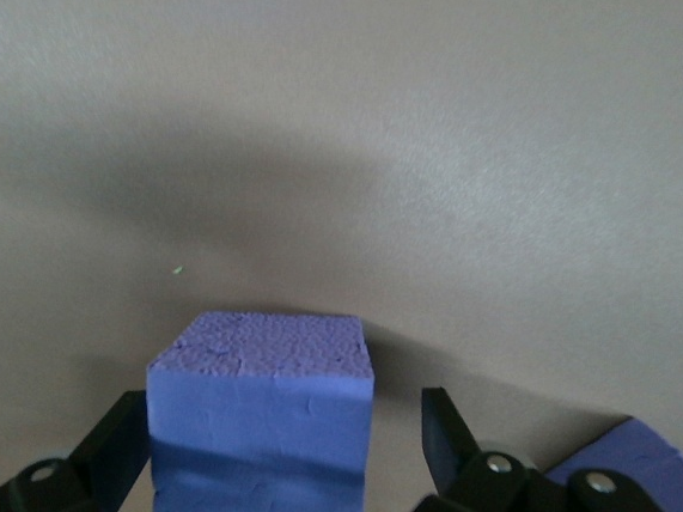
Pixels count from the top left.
[INFO] the purple block at (x=261, y=410) depth from viewpoint: 118 mm
[INFO] the purple block at (x=261, y=410) lateral displacement: Left by 4 mm
